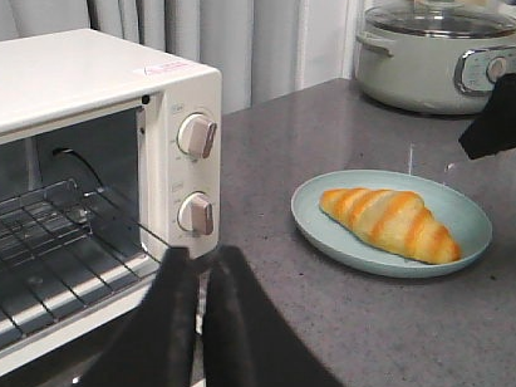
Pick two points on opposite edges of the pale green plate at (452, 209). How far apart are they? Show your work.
Real size ≈ 19.8 cm
Edges: (292, 210), (491, 238)
Size in the image = √((491 - 292)² + (238 - 210)²) = 201 px
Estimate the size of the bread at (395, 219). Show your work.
Real size ≈ 14.5 cm
Edges: (321, 195), (453, 239)
Size in the image = √((453 - 321)² + (239 - 195)²) = 139 px
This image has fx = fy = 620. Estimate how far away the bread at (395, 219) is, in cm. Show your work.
Distance = focal length × real size / size in the image = 620 × 14.5 / 139 = 64.7 cm
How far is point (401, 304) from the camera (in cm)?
55.0
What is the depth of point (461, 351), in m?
0.50
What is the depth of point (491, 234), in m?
0.63
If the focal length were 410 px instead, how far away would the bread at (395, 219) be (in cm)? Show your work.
Distance = focal length × real size / size in the image = 410 × 14.5 / 139 = 42.8 cm
